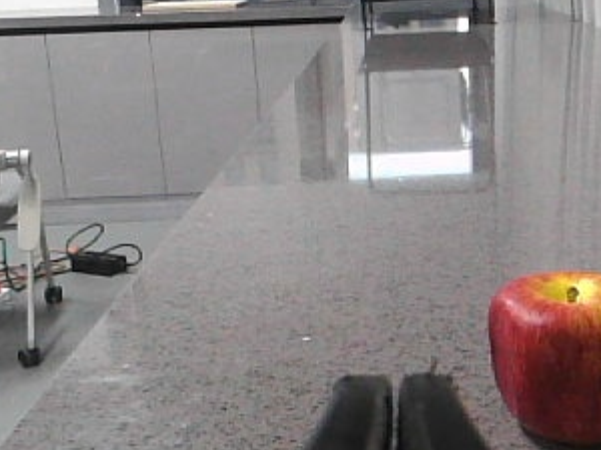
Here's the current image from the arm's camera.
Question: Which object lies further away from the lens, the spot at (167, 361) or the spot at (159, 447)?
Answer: The spot at (167, 361)

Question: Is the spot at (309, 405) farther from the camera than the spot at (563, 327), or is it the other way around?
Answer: The spot at (309, 405)

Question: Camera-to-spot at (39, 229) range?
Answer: About 275.8 cm

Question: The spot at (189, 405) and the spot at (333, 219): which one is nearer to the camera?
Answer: The spot at (189, 405)

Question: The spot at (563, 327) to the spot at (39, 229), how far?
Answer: About 250.2 cm

